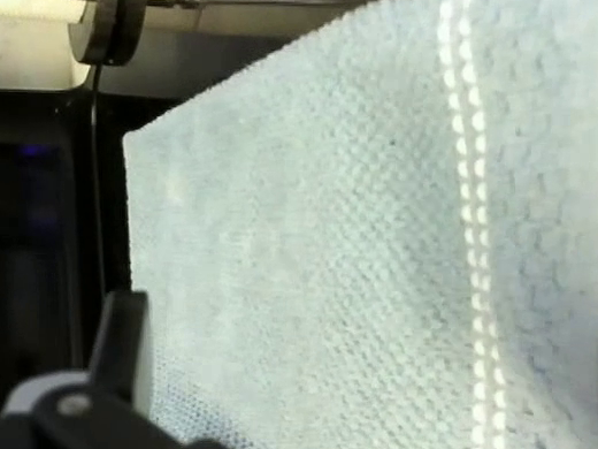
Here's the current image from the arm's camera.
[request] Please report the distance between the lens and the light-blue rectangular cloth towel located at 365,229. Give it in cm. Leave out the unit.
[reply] 25.1
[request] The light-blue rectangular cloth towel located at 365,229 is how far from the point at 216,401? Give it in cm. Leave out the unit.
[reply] 15.2
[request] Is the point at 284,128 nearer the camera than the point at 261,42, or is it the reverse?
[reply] point at 284,128
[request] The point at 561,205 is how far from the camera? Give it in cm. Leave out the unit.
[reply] 17.9
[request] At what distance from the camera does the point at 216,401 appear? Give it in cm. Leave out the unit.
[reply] 37.0
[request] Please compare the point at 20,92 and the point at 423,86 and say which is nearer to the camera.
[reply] point at 423,86
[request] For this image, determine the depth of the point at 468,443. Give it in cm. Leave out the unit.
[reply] 21.4
